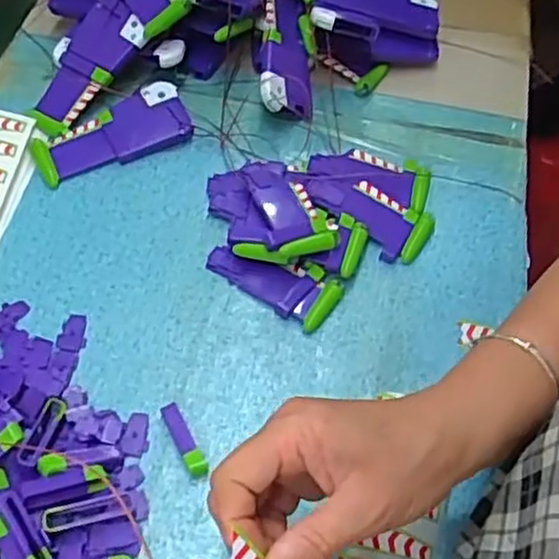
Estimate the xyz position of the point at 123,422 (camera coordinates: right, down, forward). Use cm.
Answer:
(-9.3, 8.5, 43.5)

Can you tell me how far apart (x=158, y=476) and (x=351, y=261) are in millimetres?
186

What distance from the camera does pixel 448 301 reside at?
49.9 centimetres

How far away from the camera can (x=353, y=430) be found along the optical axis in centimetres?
31.3

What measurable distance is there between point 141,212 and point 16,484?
0.706 ft

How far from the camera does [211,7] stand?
0.555 meters

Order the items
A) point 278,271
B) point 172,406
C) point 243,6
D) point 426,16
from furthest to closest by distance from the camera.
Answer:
1. point 426,16
2. point 243,6
3. point 278,271
4. point 172,406

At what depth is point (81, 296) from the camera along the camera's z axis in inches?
19.07

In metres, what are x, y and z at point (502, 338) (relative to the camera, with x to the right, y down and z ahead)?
(0.116, 0.031, 0.380)

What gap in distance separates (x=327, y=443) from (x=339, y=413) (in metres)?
0.015

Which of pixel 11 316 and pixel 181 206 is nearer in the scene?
pixel 11 316

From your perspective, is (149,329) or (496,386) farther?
(149,329)

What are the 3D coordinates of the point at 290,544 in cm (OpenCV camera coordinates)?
(0.4, 10.9, 30.1)

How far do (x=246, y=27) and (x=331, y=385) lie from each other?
0.293 m

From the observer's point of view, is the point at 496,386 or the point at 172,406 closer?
the point at 496,386

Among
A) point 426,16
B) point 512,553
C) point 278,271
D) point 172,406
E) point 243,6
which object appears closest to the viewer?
point 512,553

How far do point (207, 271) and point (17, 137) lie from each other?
0.590 ft

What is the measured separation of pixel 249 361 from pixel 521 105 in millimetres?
328

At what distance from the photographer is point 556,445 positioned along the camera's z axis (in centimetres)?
31.6

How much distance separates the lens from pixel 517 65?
0.628 m

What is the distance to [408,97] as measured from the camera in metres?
0.604

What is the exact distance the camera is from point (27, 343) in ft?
1.500

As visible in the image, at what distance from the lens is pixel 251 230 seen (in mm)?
493
